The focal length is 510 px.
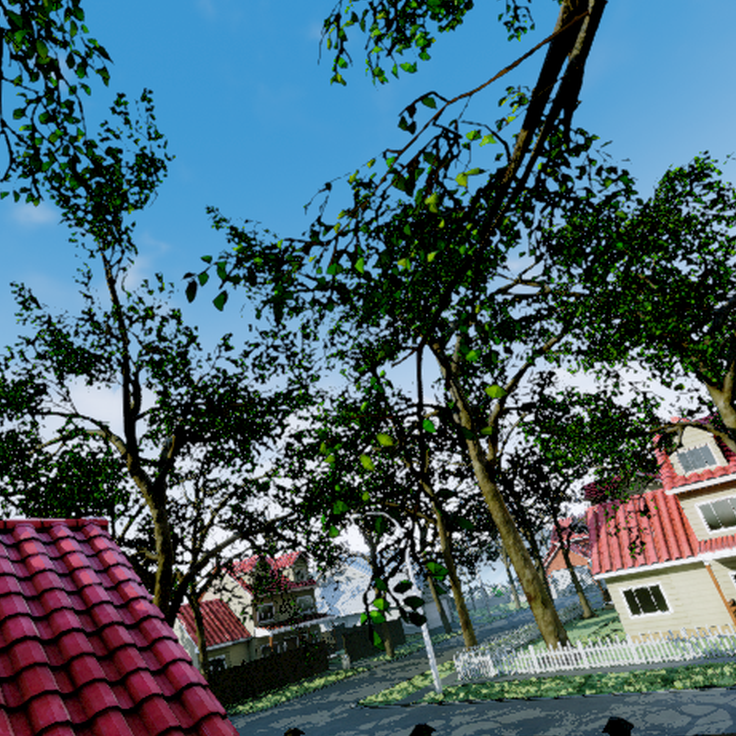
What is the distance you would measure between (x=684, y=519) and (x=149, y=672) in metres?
29.2

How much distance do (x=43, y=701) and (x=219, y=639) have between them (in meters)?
41.4

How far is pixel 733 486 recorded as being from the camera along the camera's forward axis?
1014 inches

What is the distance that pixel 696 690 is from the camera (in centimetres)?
1914

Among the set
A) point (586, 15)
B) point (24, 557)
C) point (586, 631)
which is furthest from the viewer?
point (586, 631)

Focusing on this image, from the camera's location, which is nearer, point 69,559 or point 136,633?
point 136,633

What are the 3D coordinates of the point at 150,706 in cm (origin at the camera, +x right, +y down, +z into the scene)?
(-255, 390, 601)

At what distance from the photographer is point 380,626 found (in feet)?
161

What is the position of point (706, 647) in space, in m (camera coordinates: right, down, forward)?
(14.17, 11.73, 24.13)

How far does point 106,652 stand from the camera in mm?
6501

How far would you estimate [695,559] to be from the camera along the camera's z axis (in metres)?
26.5

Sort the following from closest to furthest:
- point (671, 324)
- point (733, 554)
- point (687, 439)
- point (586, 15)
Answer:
1. point (586, 15)
2. point (671, 324)
3. point (733, 554)
4. point (687, 439)

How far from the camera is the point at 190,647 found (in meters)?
40.6

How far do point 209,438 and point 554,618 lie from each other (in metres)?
22.1

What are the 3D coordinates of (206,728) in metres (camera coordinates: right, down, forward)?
(-1.91, 4.16, 6.10)

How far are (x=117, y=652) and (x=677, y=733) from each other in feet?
51.7

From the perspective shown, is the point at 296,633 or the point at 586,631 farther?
the point at 296,633

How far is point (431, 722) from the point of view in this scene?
21.3 m

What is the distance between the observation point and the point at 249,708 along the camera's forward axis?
32.7 metres

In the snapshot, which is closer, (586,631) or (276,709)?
(276,709)

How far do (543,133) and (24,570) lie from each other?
8.47m

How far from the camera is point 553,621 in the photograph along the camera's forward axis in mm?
27401

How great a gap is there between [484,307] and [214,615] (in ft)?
154
